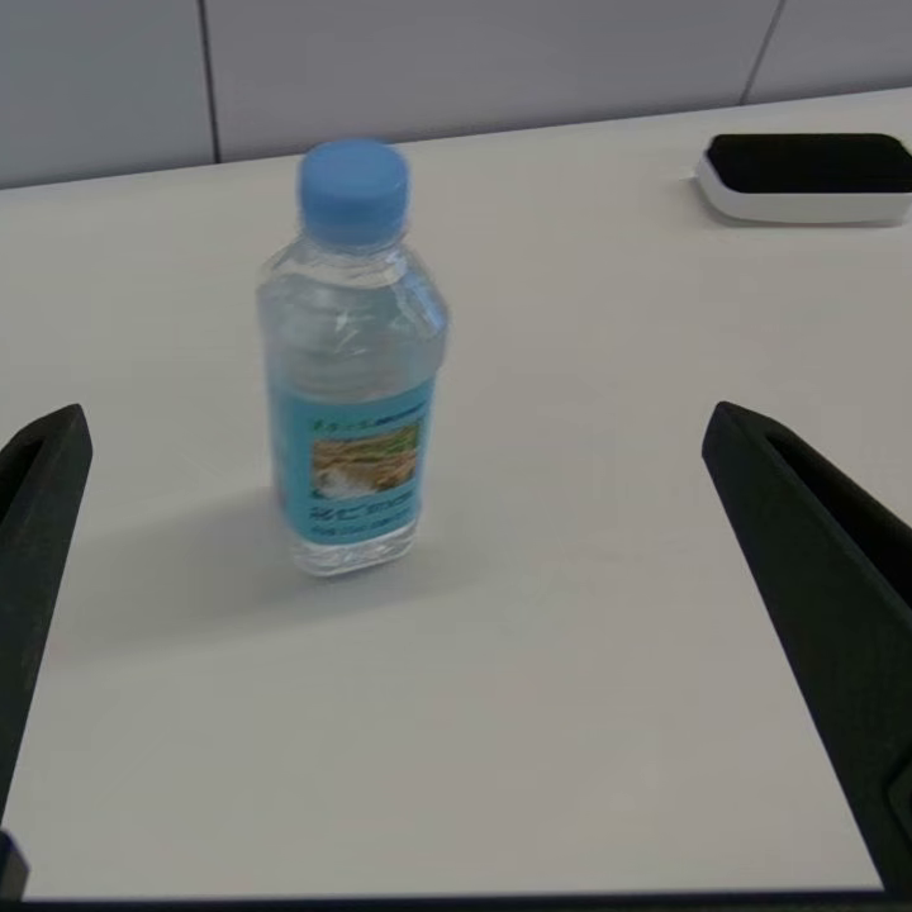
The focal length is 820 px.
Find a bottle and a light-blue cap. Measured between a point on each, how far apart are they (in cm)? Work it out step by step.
Bottle: pixel (348, 302), depth ≈ 24.7 cm
Light-blue cap: pixel (354, 169), depth ≈ 23.2 cm
Difference in the image plane ≈ 3.5 cm
Depth difference = 24.7 - 23.2 = 1.5 cm
Straight-line distance = sqrt(difference in the image plane^2 + depth difference^2) = sqrt(3.5^2 + 1.5^2) = 3.8 cm
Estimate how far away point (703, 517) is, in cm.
37.0
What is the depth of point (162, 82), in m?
0.509
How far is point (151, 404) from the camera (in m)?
0.413
